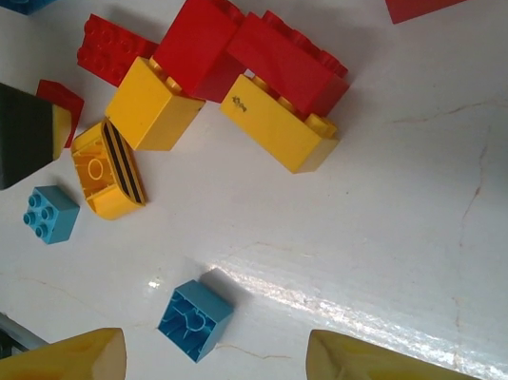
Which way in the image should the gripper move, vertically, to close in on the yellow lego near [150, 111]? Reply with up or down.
up
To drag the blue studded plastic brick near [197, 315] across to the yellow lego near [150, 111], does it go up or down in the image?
up
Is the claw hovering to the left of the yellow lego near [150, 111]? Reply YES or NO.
NO
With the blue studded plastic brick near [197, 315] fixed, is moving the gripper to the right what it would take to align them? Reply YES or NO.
NO
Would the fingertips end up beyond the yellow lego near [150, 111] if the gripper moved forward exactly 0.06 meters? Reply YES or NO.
NO
